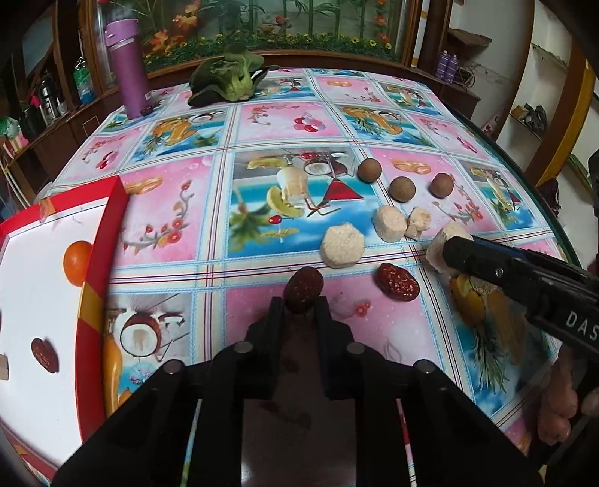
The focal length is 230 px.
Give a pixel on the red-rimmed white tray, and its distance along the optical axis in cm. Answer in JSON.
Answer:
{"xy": [100, 239], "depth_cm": 11.9}

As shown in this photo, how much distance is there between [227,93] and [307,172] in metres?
0.228

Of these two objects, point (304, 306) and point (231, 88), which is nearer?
point (304, 306)

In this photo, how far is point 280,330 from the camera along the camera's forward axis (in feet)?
0.315

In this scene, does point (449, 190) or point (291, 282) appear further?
point (449, 190)

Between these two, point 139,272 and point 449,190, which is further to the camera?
point 449,190

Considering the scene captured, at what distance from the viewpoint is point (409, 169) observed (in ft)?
0.696

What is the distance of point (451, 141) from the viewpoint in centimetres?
28.0

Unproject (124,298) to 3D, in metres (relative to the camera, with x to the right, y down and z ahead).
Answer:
(-0.116, 0.035, 0.120)

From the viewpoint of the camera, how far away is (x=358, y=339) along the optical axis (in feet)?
0.382

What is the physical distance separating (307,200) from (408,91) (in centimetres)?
45.0

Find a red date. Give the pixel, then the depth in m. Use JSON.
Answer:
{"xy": [303, 288], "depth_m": 0.119}

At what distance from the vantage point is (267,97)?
31.6cm

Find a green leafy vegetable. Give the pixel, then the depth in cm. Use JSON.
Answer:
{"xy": [228, 76], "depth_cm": 25.9}

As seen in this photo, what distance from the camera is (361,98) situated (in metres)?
0.345

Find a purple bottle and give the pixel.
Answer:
(127, 67)

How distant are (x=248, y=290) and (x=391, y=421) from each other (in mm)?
105

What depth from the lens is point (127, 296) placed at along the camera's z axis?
0.121 meters

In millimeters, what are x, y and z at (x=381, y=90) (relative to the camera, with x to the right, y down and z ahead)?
(178, -329, 377)

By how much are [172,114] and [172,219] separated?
0.253 m

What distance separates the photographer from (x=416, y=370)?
6.3cm
